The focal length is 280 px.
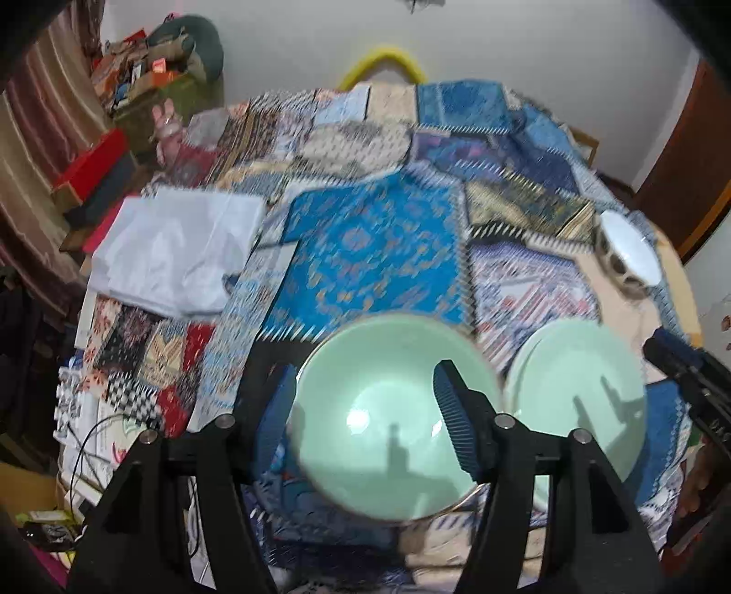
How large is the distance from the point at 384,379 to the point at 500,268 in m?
0.19

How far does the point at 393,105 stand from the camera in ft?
2.08

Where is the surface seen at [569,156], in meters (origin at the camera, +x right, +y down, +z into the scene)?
(0.510, -0.347, 0.504)

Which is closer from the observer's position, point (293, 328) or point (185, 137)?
point (293, 328)

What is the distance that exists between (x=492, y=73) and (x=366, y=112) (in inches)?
43.30

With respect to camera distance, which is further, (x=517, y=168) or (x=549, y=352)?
(x=517, y=168)

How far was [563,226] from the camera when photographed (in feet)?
1.10

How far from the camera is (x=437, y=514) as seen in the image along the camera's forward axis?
132 millimetres

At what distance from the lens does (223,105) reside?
1.25 m

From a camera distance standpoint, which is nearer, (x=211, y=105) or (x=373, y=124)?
(x=373, y=124)

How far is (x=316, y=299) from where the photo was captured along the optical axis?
0.885ft

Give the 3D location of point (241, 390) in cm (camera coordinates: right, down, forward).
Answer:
(-12.1, 9.2, 24.3)

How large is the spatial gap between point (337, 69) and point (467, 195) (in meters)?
1.33

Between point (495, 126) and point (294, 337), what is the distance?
0.70 m

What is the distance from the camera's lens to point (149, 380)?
357 mm

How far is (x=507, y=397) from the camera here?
0.20 meters

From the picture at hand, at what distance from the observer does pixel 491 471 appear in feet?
0.20

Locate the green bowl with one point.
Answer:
(388, 429)
